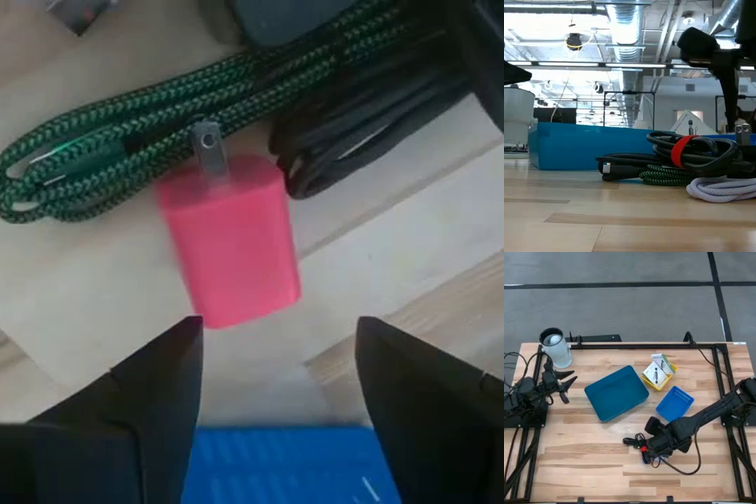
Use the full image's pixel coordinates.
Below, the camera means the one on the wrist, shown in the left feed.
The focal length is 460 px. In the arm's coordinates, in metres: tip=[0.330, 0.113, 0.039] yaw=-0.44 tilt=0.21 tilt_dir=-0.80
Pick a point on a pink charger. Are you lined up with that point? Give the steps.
Pink charger: at (229, 246)
Where the gripper would land: (263, 294)
Offset right in the image ≈ -0.009 m
Offset up in the image ≈ 0.015 m
Image right, in the arm's axes = (cos(yaw), sin(yaw)) = (cos(-0.44), sin(-0.44)) = (0.905, -0.426)
Image up, in the arm's axes = (-sin(yaw), cos(yaw)) = (0.426, 0.905)
Move = offset right × image right + offset up × image up = -0.009 × (0.905, -0.426) + 0.015 × (0.426, 0.905) = (-0.002, 0.017) m
New position = tip + move = (0.330, 0.113) + (-0.002, 0.017) = (0.328, 0.130) m
Length of the move = √((-0.002)² + 0.017²) = 0.017 m
Lined up (within 0.02 m)? 0.017 < 0.02, so yes
